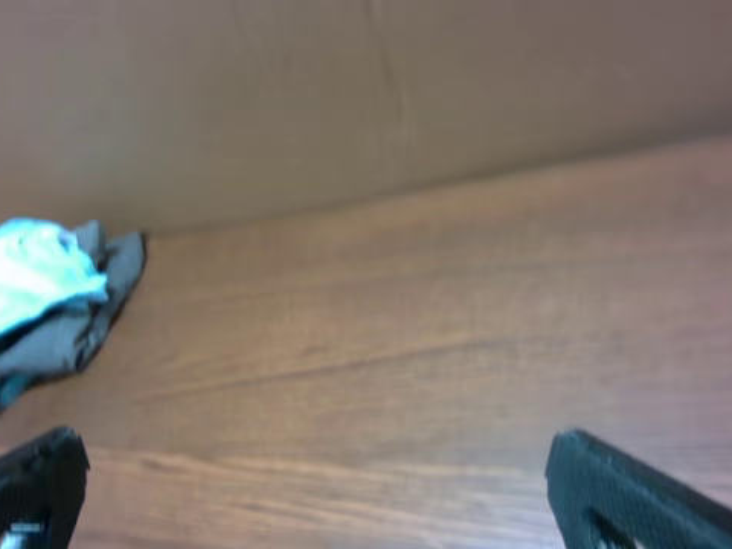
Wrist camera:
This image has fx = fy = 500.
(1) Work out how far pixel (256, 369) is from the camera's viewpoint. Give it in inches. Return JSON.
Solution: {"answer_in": 19.5}
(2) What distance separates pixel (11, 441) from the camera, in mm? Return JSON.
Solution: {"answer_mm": 518}
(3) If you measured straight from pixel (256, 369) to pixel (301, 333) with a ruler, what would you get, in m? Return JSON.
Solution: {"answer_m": 0.059}
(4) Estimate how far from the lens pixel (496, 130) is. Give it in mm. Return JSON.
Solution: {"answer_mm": 585}
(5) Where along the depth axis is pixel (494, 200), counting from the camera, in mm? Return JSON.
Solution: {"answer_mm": 589}
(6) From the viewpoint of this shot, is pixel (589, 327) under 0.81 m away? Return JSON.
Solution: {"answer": true}
